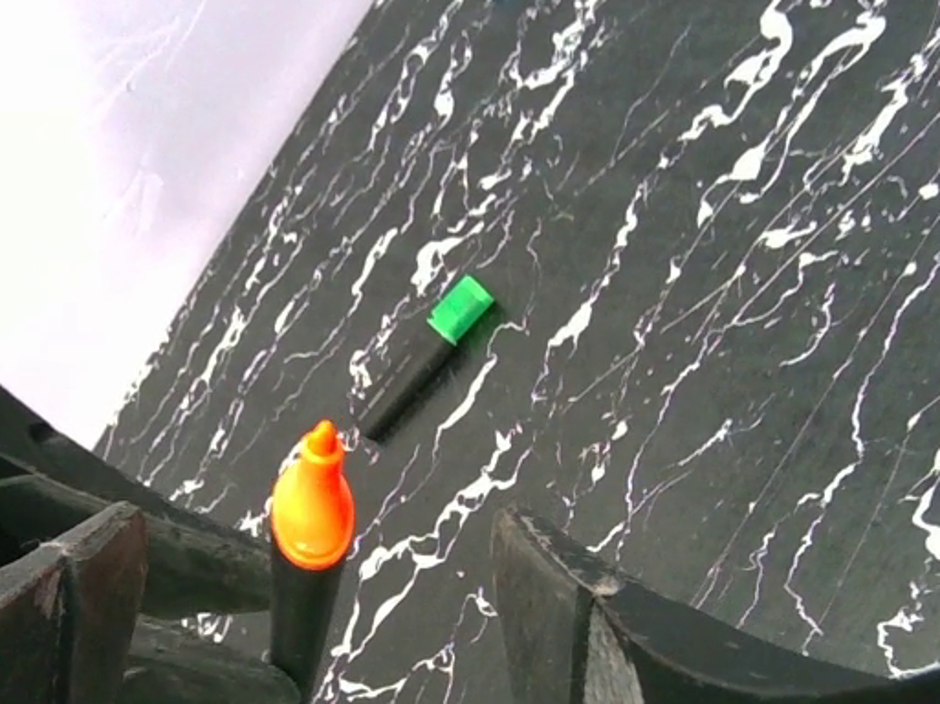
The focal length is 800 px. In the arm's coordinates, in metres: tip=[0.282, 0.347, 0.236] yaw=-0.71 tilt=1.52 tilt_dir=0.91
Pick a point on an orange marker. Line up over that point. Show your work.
Orange marker: at (308, 503)
Going straight down, the gripper lands at: (314, 522)
Offset right in the image ≈ -0.001 m
Offset up in the image ≈ 0.004 m
Image right, in the arm's axes = (cos(yaw), sin(yaw)) = (cos(-0.71), sin(-0.71)) = (0.758, -0.652)
Image up, in the arm's axes = (-sin(yaw), cos(yaw)) = (0.652, 0.758)
Move = offset right × image right + offset up × image up = -0.001 × (0.758, -0.652) + 0.004 × (0.652, 0.758) = (0.002, 0.004) m
Goal = tip + move = (0.282, 0.347) + (0.002, 0.004) = (0.284, 0.351) m
Length of the move = √(0.002² + 0.004²) = 0.004 m
Lined up to begin with (within 0.02 m)? 0.004 < 0.02, so yes
